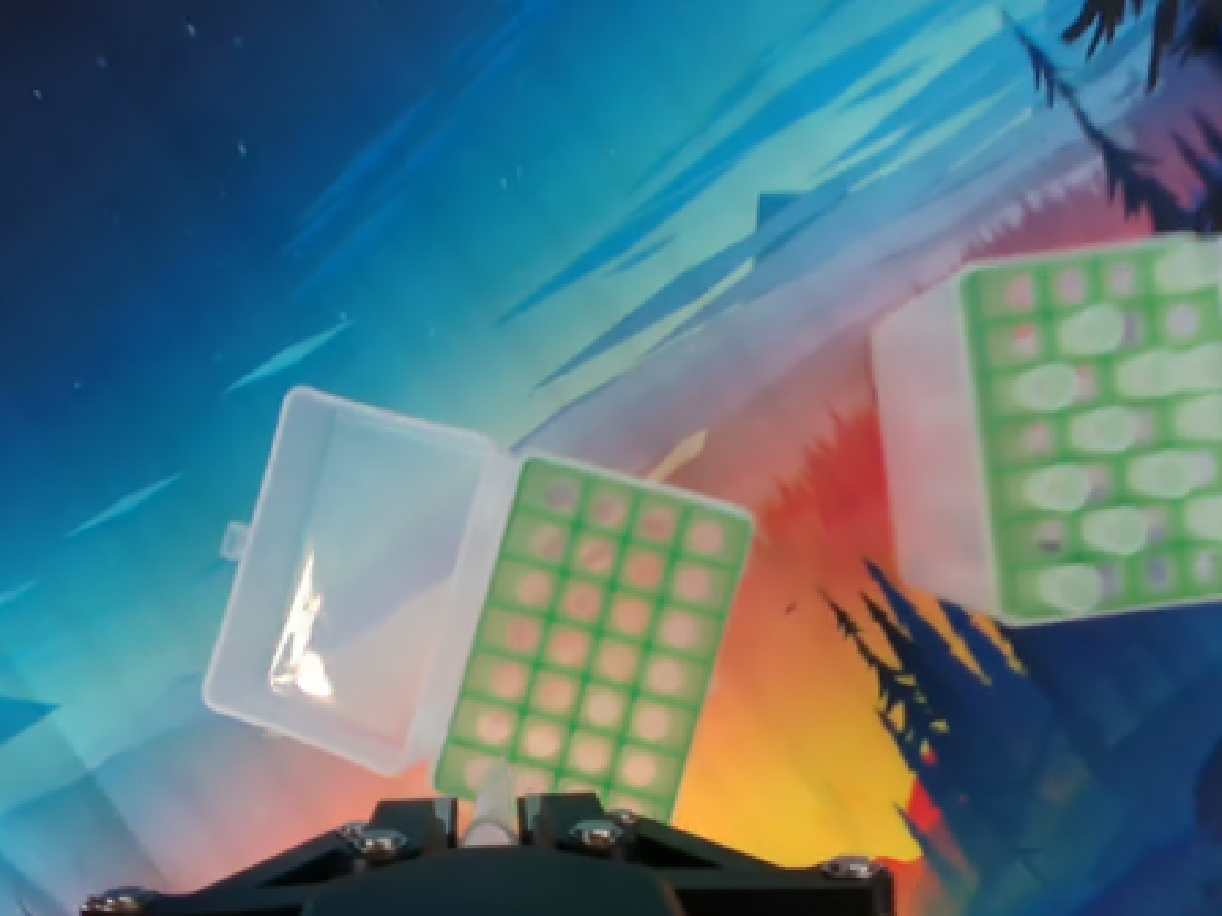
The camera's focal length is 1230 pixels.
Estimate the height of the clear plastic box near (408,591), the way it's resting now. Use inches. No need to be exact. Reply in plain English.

Its top is 5 in up.

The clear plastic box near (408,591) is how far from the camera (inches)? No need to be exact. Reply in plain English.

Its depth is about 22 in.

